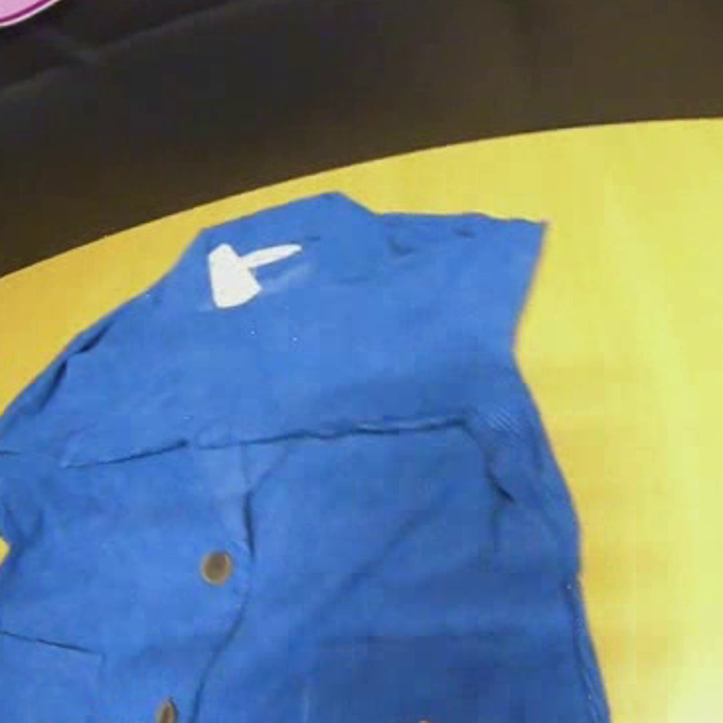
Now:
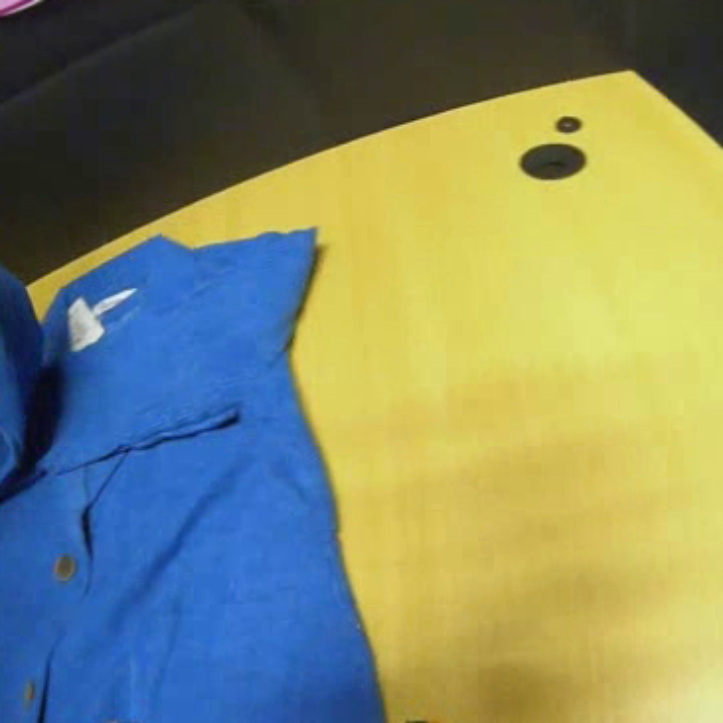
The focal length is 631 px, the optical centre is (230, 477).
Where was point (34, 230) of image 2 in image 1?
[176, 160]
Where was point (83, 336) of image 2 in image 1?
[230, 290]
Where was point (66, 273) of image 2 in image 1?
[208, 214]
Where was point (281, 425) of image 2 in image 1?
[520, 442]
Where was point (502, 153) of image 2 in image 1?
[719, 181]
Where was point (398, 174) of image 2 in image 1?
[607, 177]
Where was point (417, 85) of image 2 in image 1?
[631, 90]
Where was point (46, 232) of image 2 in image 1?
[190, 164]
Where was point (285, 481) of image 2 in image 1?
[532, 508]
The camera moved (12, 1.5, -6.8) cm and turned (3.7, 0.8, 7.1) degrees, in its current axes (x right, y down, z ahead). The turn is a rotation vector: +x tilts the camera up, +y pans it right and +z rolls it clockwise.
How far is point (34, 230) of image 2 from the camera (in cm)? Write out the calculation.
Same point in image 1: (176, 160)
Lens distortion: too large to triangulate
Depth by eye ~ 64.4 cm
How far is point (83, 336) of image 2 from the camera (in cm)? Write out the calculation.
Same point in image 1: (230, 290)
Lens distortion: too large to triangulate
Depth by eye ~ 61.2 cm
